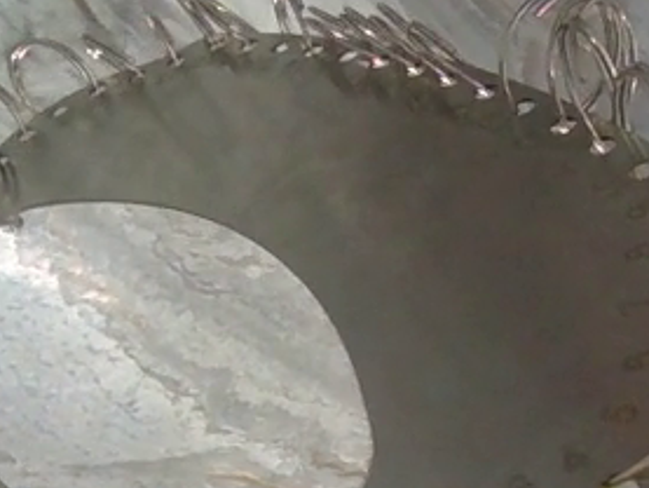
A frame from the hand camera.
Relative to the camera, the surface at x=12, y=341 sits at a depth of 26 cm.
In camera coordinates, the surface at x=87, y=259 has a depth of 26 cm.
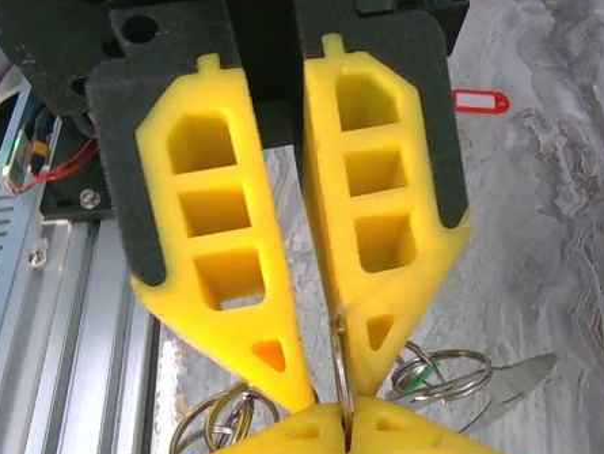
Relative to the camera, the surface at x=253, y=186 sits at a depth of 9 cm.
In camera coordinates, the surface at x=35, y=223 has a depth of 38 cm.
